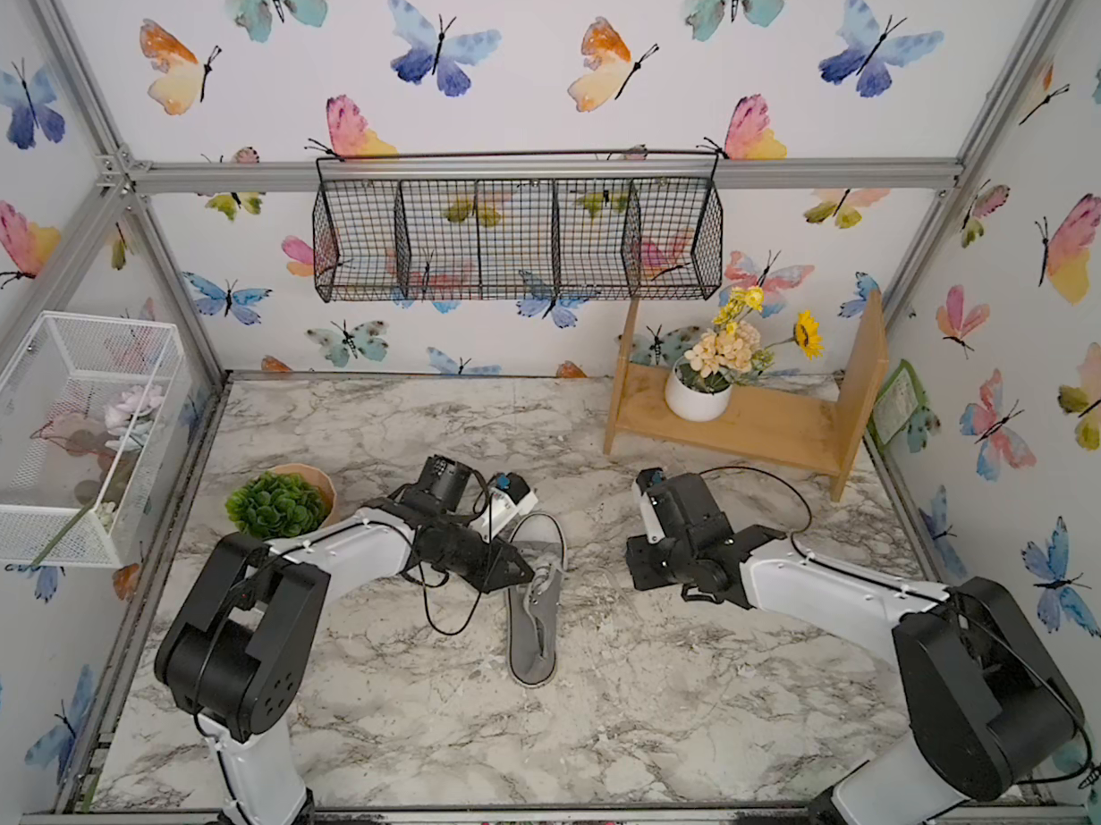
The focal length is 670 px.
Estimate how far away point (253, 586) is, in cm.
54.2
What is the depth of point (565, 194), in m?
0.959
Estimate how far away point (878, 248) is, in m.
1.061
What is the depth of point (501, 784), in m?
0.806
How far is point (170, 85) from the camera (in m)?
0.878
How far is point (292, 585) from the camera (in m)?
0.501
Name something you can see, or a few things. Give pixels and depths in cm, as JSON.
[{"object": "flowers in white pot", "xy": [701, 384], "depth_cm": 102.1}, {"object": "wooden shelf rack", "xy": [820, 426], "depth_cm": 106.5}]
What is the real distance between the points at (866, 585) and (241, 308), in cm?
102.5
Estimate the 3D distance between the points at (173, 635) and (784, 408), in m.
0.927
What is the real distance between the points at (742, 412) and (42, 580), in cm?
100.3
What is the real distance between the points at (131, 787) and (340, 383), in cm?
68.7
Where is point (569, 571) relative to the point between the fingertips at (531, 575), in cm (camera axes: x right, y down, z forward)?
5.7, 0.8, 6.7
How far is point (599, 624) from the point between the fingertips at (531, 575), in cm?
12.3
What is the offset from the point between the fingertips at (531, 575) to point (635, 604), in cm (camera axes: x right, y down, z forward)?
14.9, 5.1, 4.8
